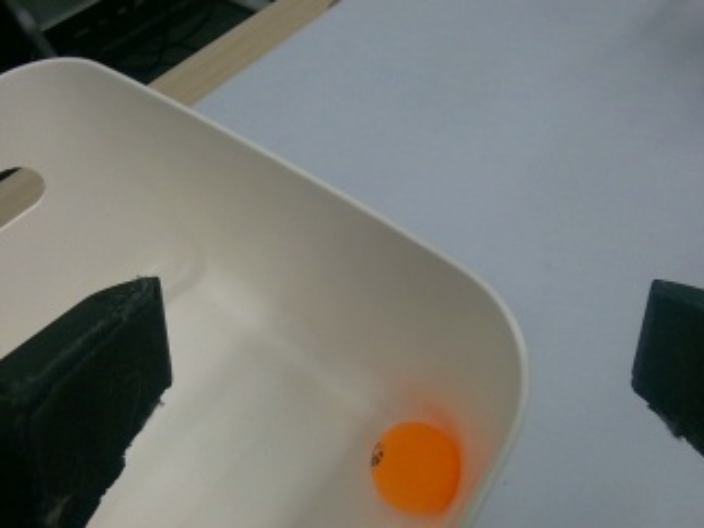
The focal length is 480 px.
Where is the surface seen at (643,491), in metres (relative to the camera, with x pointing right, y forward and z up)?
(0.147, 0.237, -0.115)

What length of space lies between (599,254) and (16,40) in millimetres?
1657

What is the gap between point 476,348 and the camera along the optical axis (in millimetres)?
154

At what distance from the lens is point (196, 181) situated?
0.770 feet

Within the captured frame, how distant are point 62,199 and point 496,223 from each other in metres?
0.270

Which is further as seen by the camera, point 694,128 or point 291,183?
point 694,128

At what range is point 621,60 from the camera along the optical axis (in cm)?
41.3

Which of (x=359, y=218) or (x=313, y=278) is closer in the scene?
(x=359, y=218)

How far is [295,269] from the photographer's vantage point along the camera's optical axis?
23.0 cm

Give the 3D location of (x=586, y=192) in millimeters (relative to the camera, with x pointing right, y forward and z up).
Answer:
(169, 340, 52)

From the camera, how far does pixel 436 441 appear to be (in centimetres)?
22.0

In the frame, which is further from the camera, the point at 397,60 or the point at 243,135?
the point at 397,60

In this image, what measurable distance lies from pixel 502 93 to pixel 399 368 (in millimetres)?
286

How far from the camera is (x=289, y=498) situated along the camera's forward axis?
0.246 m

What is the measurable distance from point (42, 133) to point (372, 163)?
21.9cm

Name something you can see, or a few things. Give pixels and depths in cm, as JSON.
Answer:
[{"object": "bin", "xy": [225, 251], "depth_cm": 29.1}, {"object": "bench", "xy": [606, 166], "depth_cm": 35.2}]

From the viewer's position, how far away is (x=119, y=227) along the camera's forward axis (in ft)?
0.985

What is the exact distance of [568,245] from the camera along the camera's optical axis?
0.319m
